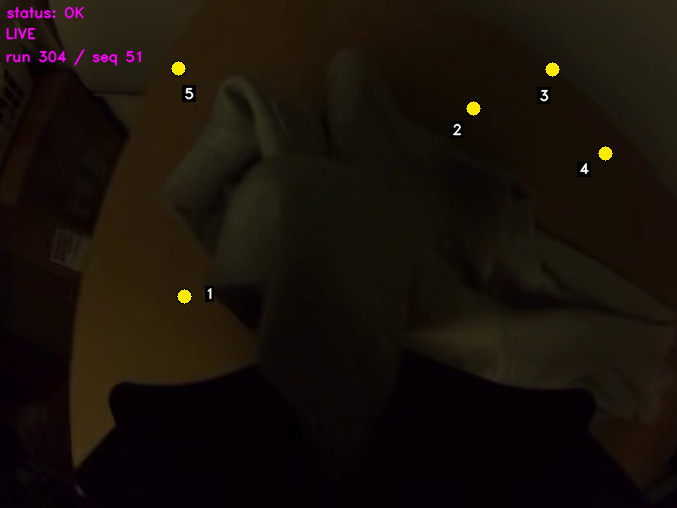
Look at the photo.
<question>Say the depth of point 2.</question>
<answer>0.238 m</answer>
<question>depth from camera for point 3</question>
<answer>0.295 m</answer>
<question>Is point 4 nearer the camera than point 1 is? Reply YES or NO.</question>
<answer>NO</answer>
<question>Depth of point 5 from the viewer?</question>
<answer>0.188 m</answer>
